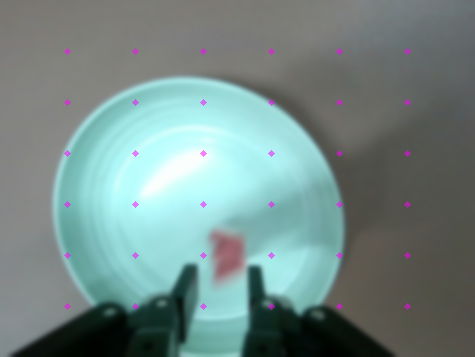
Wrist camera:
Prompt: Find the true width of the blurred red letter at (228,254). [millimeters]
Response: 26 millimetres.

